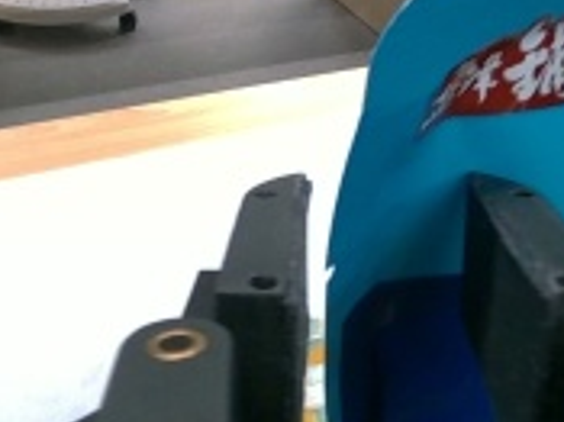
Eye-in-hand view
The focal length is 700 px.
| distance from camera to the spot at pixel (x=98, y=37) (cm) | 194 |
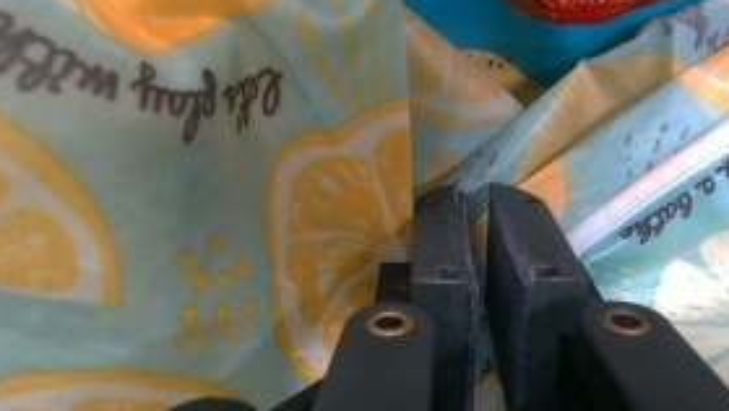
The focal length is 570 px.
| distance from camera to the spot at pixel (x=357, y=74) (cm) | 9 |
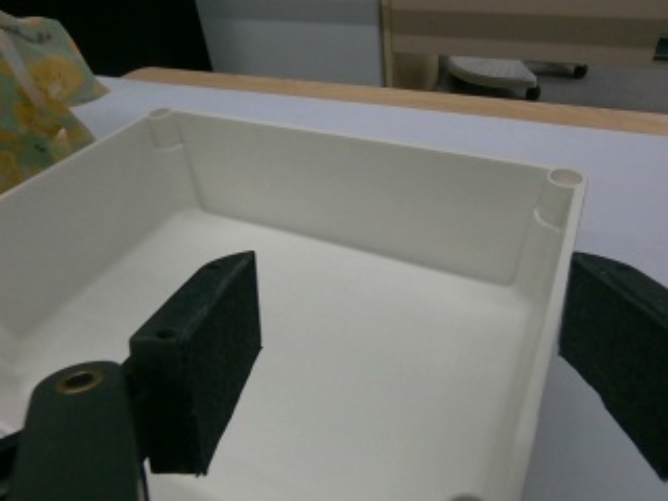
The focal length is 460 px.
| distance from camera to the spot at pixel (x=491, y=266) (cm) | 27 |
